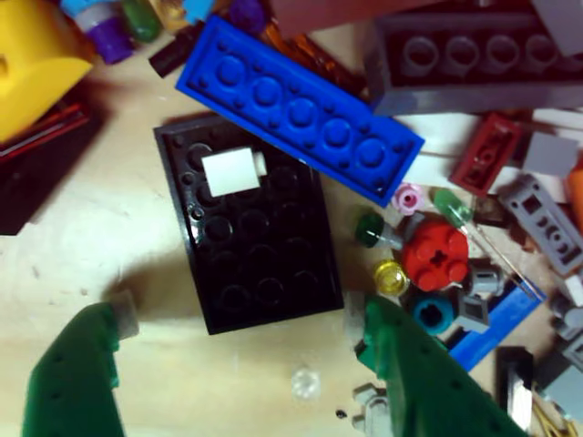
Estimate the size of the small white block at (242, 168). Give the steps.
Actual span ≈ 1.8 cm
Opposite edges: (206, 177), (264, 164)
Apparent span = √((264 − 206)² + (177 − 164)²) = 59 px
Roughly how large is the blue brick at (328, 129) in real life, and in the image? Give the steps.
Actual span ≈ 6.7 cm
Opposite edges: (194, 51), (404, 174)
Apparent span = √((404 − 194)² + (174 − 51)²) = 243 px
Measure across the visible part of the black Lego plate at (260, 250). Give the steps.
Actual span ≈ 4.5 cm
Opposite edges: (183, 235), (323, 198)
Apparent span = √((323 − 183)² + (235 − 198)²) = 145 px
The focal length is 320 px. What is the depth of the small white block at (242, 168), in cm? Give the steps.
Depth = focal length × actual span ÷ apparent span = 320 × 1.8 ÷ 59 = 9.8 cm
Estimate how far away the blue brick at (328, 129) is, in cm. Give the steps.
Depth = focal length × actual span ÷ apparent span = 320 × 6.7 ÷ 243 = 8.8 cm
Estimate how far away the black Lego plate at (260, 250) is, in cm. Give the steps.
Depth = focal length × actual span ÷ apparent span = 320 × 4.5 ÷ 145 = 9.9 cm
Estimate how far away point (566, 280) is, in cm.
10.2
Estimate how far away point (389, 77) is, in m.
0.080
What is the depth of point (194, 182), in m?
0.096
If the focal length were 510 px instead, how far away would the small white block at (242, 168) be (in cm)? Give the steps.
Depth = focal length × actual span ÷ apparent span = 510 × 1.8 ÷ 59 = 15.6 cm
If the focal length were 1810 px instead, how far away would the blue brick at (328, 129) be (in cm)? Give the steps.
Depth = focal length × actual span ÷ apparent span = 1810 × 6.7 ÷ 243 = 49.9 cm
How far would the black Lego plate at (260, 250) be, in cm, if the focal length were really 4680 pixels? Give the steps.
Depth = focal length × actual span ÷ apparent span = 4680 × 4.5 ÷ 145 = 145.2 cm
